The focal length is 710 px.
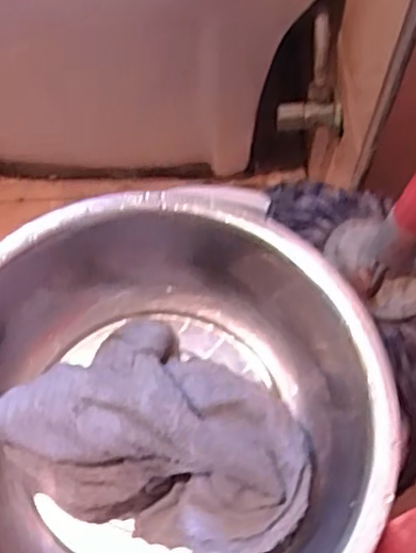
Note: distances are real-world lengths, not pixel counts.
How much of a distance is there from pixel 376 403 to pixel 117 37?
0.478 meters

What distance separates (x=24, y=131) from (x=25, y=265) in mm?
477

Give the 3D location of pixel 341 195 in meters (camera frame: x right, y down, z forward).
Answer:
(0.097, -0.059, 0.512)

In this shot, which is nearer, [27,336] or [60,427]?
[60,427]

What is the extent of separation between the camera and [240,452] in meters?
0.407

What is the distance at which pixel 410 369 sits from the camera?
1.496ft

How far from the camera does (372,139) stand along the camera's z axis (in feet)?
2.009

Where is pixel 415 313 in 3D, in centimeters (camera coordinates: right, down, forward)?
(13.3, 2.4, 45.7)

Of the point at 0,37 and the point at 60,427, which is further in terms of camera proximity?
the point at 0,37

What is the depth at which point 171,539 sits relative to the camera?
44.7 cm

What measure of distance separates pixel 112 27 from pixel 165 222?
1.024 ft

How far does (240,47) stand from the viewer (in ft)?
2.469

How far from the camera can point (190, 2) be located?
65.7cm

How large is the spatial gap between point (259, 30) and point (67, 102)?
0.836 feet

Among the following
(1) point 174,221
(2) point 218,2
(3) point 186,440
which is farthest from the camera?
(2) point 218,2

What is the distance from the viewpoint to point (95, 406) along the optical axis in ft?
1.342

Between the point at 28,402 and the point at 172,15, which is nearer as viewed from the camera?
the point at 28,402

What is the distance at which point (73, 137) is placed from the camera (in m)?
0.922

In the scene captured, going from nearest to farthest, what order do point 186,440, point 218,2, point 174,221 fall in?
point 186,440
point 174,221
point 218,2

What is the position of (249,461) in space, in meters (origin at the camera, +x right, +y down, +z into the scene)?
(0.023, 0.106, 0.406)

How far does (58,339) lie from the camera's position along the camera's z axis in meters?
0.500

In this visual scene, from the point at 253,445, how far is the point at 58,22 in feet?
1.492

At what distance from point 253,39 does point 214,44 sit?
0.040 meters
